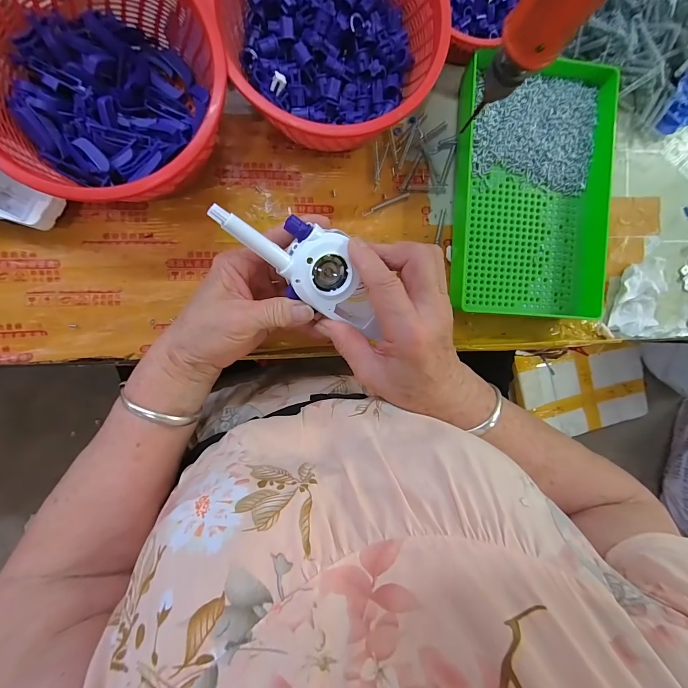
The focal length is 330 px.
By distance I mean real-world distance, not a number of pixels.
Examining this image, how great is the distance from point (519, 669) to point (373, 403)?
0.539 feet

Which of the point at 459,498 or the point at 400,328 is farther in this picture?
the point at 400,328

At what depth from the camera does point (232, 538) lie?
6.80 inches

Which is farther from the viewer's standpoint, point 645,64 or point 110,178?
point 645,64

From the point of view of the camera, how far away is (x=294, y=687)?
0.426 ft

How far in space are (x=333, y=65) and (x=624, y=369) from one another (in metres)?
1.353

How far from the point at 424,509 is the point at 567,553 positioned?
0.075 meters

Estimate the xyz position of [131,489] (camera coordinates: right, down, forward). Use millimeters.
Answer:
(-158, 108, 246)

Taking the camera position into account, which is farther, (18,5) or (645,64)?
(645,64)

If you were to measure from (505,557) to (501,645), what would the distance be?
3.6cm

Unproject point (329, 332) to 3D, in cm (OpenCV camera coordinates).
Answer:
(-1.2, -0.9, 26.5)

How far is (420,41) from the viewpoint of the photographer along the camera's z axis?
11.25 inches

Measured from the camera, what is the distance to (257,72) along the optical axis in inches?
11.21

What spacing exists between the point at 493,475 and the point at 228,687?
0.535 feet

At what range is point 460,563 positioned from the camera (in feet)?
0.539

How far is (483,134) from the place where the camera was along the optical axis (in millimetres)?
323

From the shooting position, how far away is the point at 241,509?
0.185 metres

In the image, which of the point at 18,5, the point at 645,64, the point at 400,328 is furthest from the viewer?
the point at 645,64

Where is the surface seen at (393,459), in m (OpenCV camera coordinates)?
(0.032, 0.074, 0.211)

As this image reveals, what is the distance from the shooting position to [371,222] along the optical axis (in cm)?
33.1

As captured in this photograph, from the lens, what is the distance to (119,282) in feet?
1.004

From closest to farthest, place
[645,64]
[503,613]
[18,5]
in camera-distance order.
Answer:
1. [503,613]
2. [18,5]
3. [645,64]

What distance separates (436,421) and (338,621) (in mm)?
137
